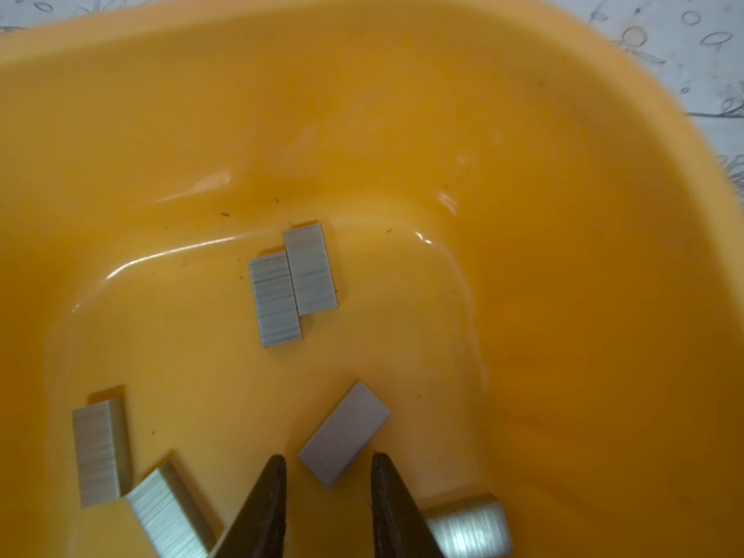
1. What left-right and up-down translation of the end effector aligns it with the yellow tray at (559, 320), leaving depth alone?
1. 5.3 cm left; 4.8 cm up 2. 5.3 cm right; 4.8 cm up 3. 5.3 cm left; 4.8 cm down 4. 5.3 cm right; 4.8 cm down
2
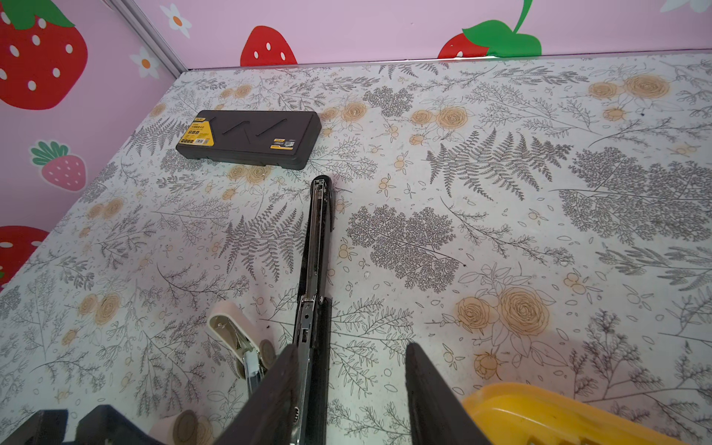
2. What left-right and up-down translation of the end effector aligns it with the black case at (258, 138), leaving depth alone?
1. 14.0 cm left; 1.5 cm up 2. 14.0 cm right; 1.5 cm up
1
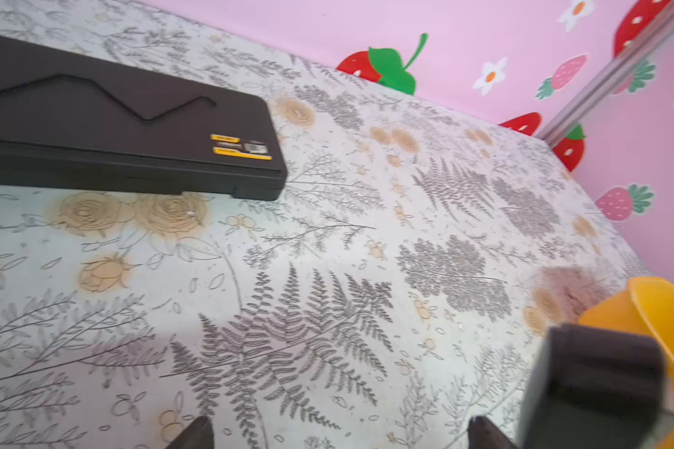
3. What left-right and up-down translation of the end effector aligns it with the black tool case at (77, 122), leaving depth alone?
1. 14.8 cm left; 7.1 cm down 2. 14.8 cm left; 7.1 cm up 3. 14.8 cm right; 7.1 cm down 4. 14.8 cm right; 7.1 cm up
2
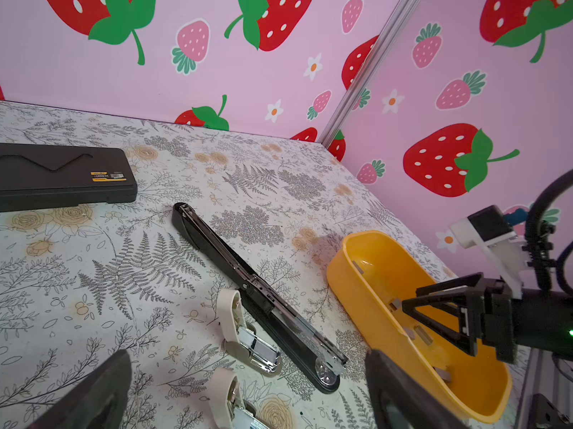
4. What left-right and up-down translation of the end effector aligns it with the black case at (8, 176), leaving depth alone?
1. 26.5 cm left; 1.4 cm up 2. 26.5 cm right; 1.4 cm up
1
